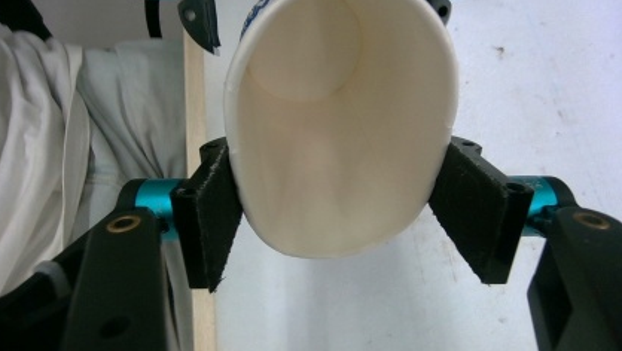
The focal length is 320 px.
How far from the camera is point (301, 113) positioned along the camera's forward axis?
164 mm

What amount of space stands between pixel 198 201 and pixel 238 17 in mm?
249

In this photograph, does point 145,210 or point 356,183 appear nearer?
point 145,210

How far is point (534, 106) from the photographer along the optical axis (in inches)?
10.82

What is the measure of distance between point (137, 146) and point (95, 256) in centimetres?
32.2

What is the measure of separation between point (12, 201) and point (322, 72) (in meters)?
0.252

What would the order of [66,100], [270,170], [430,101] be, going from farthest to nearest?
[66,100] → [270,170] → [430,101]

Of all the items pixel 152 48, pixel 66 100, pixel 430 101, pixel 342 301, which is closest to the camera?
pixel 430 101

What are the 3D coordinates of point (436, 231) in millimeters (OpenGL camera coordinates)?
(92, -41, -236)

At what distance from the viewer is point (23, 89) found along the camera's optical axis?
10.68 inches

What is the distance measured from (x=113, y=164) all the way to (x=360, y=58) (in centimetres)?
27.0

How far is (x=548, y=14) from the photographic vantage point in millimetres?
307

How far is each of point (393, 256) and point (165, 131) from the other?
10.59 inches

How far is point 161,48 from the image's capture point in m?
0.378

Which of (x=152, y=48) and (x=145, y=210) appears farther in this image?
(x=152, y=48)

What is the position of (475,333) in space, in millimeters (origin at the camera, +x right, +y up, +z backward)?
(111, -107, -217)

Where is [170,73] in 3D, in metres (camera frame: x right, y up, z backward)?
(-0.155, 0.113, -0.356)

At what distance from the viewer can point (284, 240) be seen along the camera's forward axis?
10.3 cm

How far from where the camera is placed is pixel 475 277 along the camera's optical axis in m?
0.228

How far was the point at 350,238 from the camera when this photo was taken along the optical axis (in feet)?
0.368

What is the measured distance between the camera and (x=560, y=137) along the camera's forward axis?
10.55 inches
